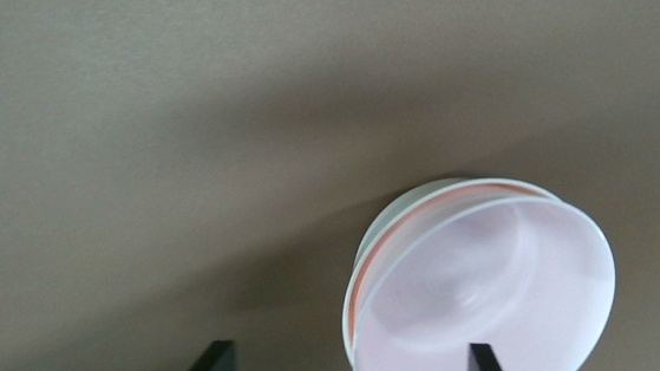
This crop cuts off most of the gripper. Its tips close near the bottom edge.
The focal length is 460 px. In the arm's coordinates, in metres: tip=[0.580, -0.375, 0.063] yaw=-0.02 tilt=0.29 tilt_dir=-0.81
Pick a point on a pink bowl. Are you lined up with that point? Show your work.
Pink bowl: at (483, 304)
Going straight down, the gripper lands at: (339, 302)
Gap right in the image ≈ 0.083 m
Gap up in the image ≈ -0.031 m
Image right, in the arm's axes = (cos(yaw), sin(yaw)) = (cos(-0.02), sin(-0.02)) = (1.000, -0.020)
Image up, in the arm's axes = (-sin(yaw), cos(yaw)) = (0.020, 1.000)
Move = gap right × image right + gap up × image up = 0.083 × (1.000, -0.020) + (-0.031) × (0.020, 1.000) = (0.082, -0.033) m
New position = tip + move = (0.580, -0.375) + (0.082, -0.033) = (0.662, -0.408) m
Distance to move = √(0.082² + (-0.033)²) = 0.088 m
Lined up (within 0.02 m)? 0.088 ≥ 0.02, so no
